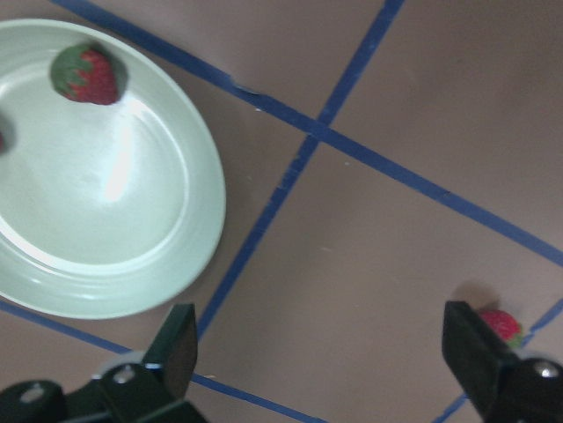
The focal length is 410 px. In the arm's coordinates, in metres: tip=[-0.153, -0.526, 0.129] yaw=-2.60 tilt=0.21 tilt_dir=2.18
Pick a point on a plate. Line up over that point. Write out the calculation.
Plate: at (112, 189)
Where the gripper would land: (306, 190)
Error right in the picture ≈ -0.127 m
Error up in the picture ≈ 0.006 m
Picture right, in the arm's axes = (cos(yaw), sin(yaw)) = (cos(-2.60), sin(-2.60)) = (-0.857, -0.516)
Picture up, in the arm's axes = (-sin(yaw), cos(yaw)) = (0.516, -0.857)
Move = error right · picture right + error up · picture up = -0.127 · (-0.857, -0.516) + 0.006 · (0.516, -0.857) = (0.112, 0.060) m
Goal = tip + move = (-0.153, -0.526) + (0.112, 0.060) = (-0.041, -0.466) m
Length of the move = √(0.112² + 0.060²) = 0.127 m
Already lined up (within 0.02 m)? 0.127 ≥ 0.02, so no
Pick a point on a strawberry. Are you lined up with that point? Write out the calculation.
Strawberry: at (83, 77)
Where the gripper would land: (306, 190)
Error right in the picture ≈ -0.117 m
Error up in the picture ≈ 0.079 m
Picture right, in the arm's axes = (cos(yaw), sin(yaw)) = (cos(-2.60), sin(-2.60)) = (-0.857, -0.516)
Picture up, in the arm's axes = (-sin(yaw), cos(yaw)) = (0.516, -0.857)
Move = error right · picture right + error up · picture up = -0.117 · (-0.857, -0.516) + 0.079 · (0.516, -0.857) = (0.141, -0.007) m
Goal = tip + move = (-0.153, -0.526) + (0.141, -0.007) = (-0.012, -0.533) m
Length of the move = √(0.141² + (-0.007)²) = 0.141 m
Lined up (within 0.02 m)? 0.141 ≥ 0.02, so no
